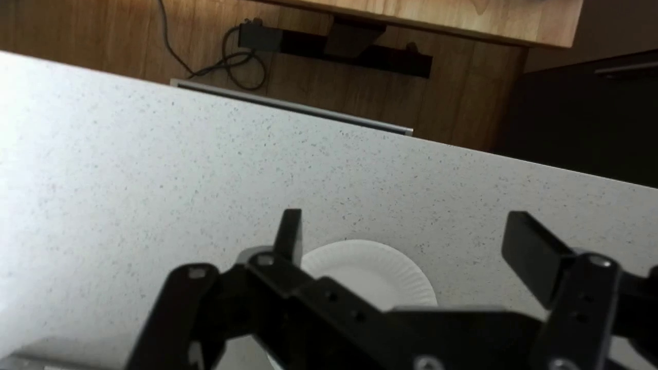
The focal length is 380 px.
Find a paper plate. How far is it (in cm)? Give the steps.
Position in the image: (378, 273)
Edge pixels: (320, 246), (437, 303)
Size in pixels = sqrt((437 - 320)^2 + (303 - 246)^2) = 130 px
True size ≈ 16.8 cm
Depth = focal length * true size / size in pixels = 380 * 16.8 / 130 = 49.1 cm
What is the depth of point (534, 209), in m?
0.486
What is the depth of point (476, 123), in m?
1.425
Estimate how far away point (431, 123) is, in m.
1.419
